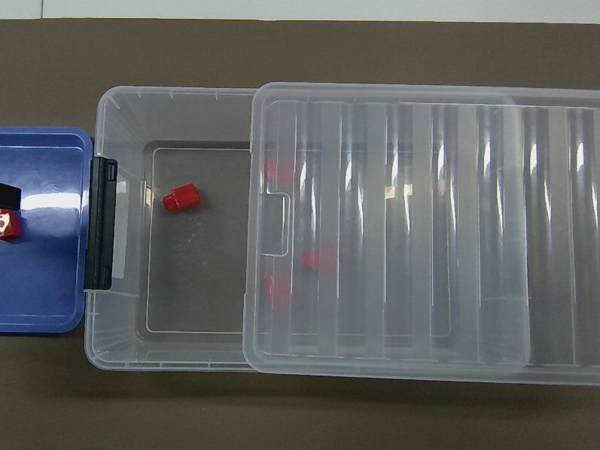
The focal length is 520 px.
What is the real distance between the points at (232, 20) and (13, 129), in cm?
41.5
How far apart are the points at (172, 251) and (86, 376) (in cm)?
24.5
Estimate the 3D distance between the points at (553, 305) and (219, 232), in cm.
49.3
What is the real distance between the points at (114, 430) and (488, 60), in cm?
87.7
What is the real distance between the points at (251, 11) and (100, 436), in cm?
75.7
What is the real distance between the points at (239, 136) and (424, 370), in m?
0.48
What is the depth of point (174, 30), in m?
0.89
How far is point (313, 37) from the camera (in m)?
0.89
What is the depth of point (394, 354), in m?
0.66
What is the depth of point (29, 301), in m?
0.84
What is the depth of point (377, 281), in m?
0.68
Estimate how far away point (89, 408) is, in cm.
83.0
